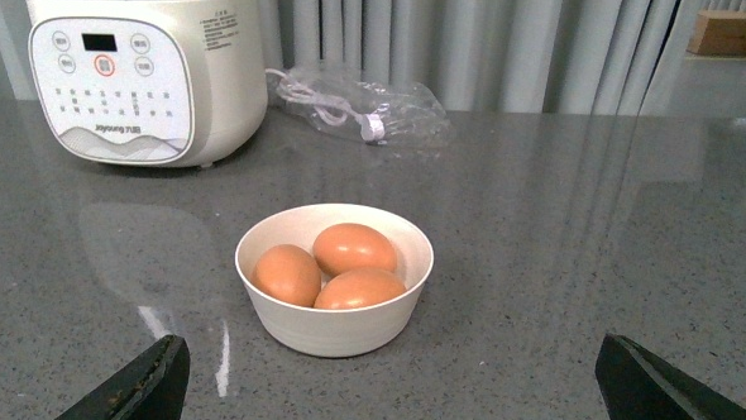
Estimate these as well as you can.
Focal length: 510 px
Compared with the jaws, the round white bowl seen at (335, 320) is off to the left.
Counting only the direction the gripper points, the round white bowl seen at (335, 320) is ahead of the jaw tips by one hundred twenty-six millimetres.
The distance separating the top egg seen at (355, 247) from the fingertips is two hundred twenty-two millimetres.
